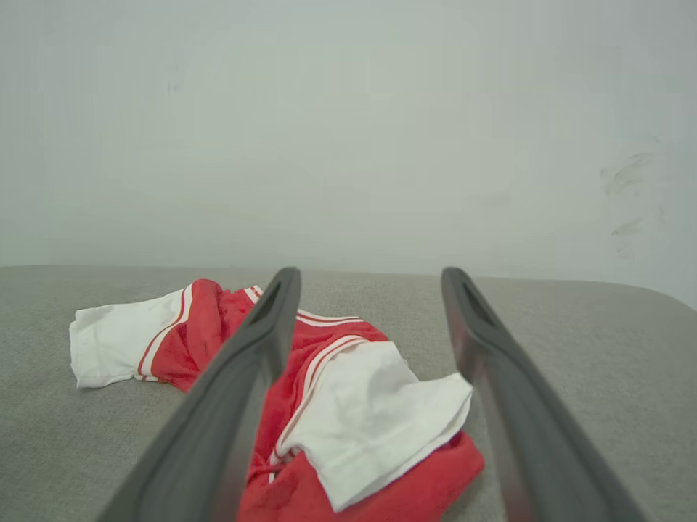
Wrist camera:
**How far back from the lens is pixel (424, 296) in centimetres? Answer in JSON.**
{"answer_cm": 42}

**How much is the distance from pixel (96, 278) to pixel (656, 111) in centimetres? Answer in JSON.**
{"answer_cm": 85}

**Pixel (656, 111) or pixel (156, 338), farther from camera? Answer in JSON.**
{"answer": "pixel (656, 111)"}

